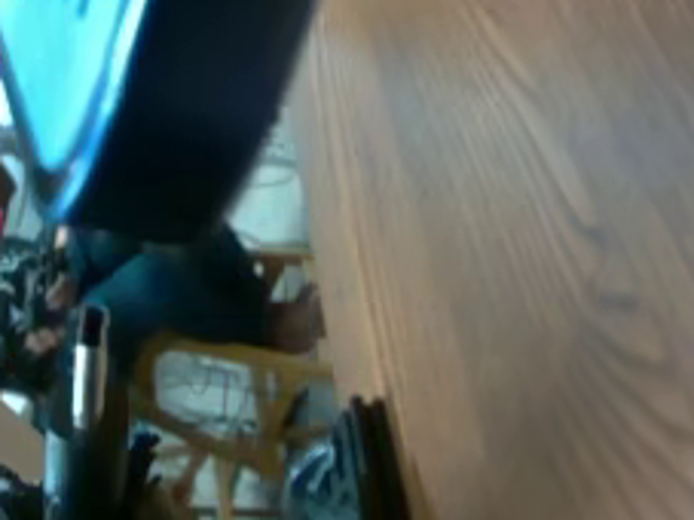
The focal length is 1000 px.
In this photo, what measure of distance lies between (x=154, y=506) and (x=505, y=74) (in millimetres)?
443

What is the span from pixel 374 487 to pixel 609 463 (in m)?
0.174

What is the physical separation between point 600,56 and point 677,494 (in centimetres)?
17.4

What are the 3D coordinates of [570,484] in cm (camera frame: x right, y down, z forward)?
(8.0, 8.4, 41.5)

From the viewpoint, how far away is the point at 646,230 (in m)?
0.397

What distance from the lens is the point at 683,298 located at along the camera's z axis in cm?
37.4

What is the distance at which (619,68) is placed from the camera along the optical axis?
42.4 cm

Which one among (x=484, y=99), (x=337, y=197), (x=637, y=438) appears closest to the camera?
(x=637, y=438)

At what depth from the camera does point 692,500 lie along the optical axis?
1.176ft

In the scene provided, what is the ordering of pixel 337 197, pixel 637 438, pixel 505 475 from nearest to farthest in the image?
pixel 637 438 < pixel 505 475 < pixel 337 197

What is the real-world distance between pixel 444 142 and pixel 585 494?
0.208m

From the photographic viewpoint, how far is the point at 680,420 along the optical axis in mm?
369

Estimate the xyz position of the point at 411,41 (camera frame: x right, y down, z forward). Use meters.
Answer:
(0.036, -0.131, 0.610)

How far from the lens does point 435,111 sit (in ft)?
1.855

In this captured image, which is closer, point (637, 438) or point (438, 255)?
point (637, 438)

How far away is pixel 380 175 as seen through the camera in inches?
24.52

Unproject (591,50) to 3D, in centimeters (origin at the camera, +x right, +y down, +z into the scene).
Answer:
(9.8, -8.8, 44.1)

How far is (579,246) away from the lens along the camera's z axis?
43.1cm

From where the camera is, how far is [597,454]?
0.402 meters

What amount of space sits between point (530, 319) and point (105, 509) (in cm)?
38.5

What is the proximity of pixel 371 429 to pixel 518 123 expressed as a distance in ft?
0.629
